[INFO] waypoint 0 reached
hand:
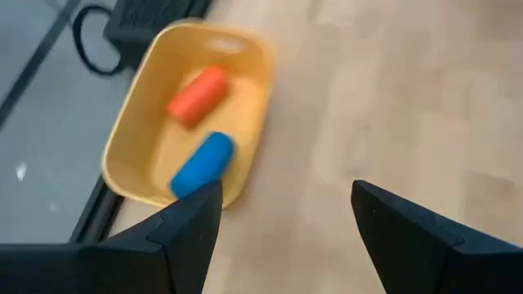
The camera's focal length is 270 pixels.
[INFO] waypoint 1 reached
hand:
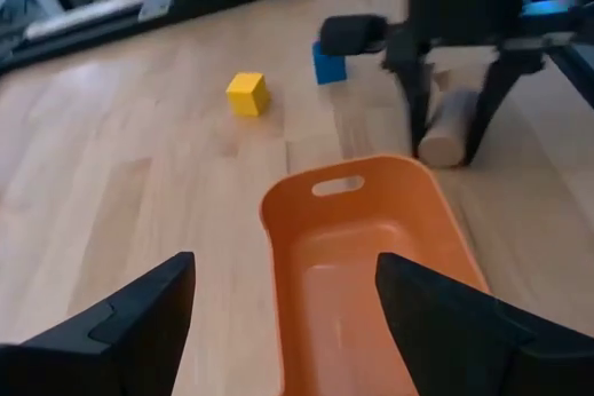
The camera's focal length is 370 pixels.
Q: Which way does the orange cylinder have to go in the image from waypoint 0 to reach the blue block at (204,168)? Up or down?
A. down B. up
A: A
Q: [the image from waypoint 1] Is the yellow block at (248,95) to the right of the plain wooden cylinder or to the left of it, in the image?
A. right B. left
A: B
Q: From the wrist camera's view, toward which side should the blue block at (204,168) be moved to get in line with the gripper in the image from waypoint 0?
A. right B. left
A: A
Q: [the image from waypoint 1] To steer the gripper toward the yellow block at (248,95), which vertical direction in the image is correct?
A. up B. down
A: A
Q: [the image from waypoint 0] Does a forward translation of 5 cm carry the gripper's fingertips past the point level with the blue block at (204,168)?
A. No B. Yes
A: A
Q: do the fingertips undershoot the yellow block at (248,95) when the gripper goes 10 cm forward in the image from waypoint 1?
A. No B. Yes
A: B
